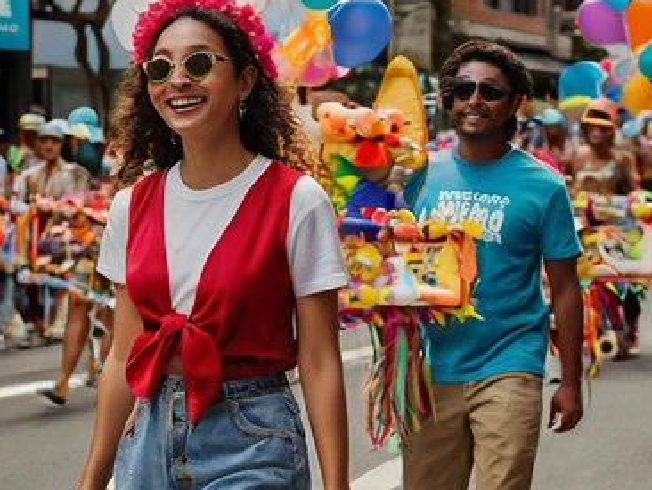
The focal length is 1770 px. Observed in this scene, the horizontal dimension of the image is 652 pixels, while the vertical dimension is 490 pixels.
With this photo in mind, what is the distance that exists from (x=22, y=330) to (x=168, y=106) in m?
12.3

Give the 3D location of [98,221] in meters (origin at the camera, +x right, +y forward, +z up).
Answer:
(-1.51, 11.70, 0.15)

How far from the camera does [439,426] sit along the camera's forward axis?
5.68m

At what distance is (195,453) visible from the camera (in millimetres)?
3721

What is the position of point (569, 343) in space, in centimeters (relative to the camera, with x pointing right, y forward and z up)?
(77, 560, -31)

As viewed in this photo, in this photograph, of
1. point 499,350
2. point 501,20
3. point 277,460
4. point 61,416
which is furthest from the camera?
point 501,20

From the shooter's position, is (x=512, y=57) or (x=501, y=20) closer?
(x=512, y=57)

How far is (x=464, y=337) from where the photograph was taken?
570 centimetres

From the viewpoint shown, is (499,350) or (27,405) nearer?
(499,350)

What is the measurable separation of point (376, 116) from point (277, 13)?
54.3 inches

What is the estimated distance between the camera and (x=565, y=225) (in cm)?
569

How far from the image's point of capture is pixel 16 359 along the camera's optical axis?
14.4m

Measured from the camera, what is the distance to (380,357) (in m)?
5.96

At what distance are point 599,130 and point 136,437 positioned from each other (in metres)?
9.79

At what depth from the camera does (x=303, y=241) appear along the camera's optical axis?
375 cm

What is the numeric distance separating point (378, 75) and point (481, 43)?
81.5ft

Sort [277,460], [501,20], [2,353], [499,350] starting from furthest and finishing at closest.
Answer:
[501,20], [2,353], [499,350], [277,460]

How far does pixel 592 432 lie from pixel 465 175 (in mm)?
4786

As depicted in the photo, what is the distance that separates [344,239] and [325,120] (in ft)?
1.42

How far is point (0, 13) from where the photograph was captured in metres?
27.0

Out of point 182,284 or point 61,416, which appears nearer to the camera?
point 182,284

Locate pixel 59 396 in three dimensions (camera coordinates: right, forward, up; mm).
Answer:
(-1721, 11401, -978)

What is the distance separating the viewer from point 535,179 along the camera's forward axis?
5739 millimetres
